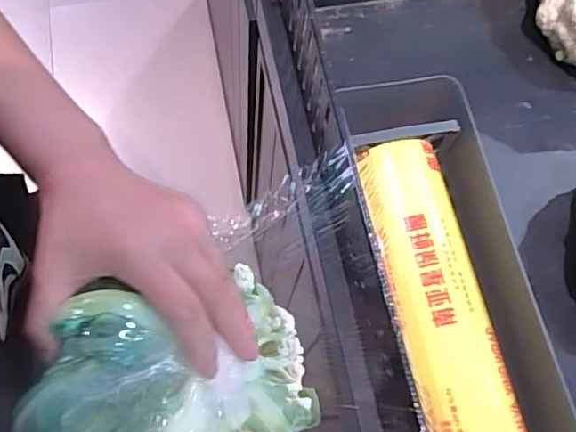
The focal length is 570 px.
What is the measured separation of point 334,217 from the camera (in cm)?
52.9

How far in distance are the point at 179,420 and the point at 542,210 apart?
18.55 inches

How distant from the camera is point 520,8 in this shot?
0.71 meters

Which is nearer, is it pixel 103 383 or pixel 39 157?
pixel 103 383

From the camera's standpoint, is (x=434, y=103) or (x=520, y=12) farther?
(x=520, y=12)

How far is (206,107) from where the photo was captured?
1.62m

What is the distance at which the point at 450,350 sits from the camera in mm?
463

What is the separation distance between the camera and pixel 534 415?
0.52 m

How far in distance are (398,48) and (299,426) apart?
0.47 metres

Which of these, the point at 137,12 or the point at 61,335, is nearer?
the point at 61,335

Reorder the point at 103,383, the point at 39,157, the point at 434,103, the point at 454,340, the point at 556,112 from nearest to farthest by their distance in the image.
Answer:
the point at 103,383, the point at 39,157, the point at 454,340, the point at 434,103, the point at 556,112

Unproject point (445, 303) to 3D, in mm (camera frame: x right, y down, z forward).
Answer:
(128, 72, 474)

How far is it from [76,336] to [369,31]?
536mm

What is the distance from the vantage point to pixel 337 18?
692 millimetres

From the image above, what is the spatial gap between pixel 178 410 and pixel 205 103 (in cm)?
139.1

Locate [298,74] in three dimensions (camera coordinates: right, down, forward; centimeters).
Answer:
(1.0, -15.2, 61.4)

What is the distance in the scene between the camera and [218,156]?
164.9 centimetres

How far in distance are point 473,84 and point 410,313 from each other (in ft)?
1.06

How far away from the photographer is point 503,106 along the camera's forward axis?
0.67m

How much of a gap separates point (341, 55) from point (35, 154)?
0.44 metres

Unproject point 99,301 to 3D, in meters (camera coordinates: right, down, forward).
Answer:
(-0.100, 0.045, 0.294)

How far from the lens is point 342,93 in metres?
0.53

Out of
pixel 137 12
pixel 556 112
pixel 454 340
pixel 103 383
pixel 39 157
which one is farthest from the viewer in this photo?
pixel 137 12
